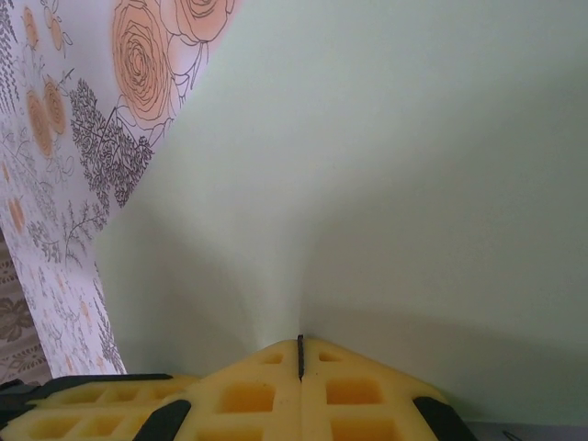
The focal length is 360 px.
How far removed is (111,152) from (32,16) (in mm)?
91

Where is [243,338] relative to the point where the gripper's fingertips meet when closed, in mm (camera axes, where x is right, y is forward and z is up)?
(-18, 21, -2)

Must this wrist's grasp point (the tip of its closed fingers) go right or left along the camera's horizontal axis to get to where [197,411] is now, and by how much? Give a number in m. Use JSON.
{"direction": "left", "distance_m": 0.018}

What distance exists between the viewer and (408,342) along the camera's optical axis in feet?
0.234

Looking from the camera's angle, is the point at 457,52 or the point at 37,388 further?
the point at 37,388

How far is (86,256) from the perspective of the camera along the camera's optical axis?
0.219 m

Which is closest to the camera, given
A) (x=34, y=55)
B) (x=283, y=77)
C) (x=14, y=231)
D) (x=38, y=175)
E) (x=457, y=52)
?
(x=457, y=52)

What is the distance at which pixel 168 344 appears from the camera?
0.526 feet

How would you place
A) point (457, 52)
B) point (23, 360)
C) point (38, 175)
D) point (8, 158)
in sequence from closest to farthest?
point (457, 52), point (38, 175), point (8, 158), point (23, 360)

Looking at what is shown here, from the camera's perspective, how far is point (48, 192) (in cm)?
24.5

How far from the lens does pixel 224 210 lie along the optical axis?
0.103 meters

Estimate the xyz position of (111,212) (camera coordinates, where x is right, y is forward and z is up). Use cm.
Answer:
(-8.7, 16.8, 0.4)

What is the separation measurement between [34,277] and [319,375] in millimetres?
430

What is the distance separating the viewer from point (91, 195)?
0.183 m

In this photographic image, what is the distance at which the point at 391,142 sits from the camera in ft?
0.206

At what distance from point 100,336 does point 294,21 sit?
0.832 ft

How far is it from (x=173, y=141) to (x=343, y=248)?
0.225ft

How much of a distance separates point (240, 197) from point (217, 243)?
0.071 ft

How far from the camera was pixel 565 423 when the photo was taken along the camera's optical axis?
55mm

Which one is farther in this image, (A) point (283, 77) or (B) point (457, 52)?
(A) point (283, 77)

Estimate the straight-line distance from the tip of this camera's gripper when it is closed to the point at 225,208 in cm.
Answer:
4.6

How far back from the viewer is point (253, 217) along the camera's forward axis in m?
0.095

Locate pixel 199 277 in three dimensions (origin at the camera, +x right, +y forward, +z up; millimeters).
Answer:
(-34, 124, -20)

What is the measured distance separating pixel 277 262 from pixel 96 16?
114 mm

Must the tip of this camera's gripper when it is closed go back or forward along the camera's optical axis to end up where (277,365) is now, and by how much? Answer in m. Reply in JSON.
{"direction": "back", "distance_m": 0.018}

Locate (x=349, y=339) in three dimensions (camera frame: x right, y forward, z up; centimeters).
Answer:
(1.2, 8.2, -2.7)

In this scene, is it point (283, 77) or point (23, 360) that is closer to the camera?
point (283, 77)
